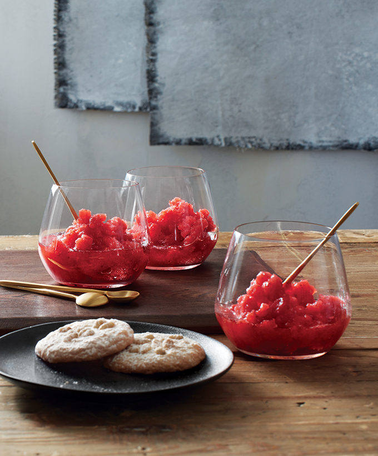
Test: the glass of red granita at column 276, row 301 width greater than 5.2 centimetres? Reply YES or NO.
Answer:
YES
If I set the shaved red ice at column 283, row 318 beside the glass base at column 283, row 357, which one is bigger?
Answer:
shaved red ice
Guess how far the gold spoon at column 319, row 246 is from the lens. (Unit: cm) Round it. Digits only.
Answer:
51
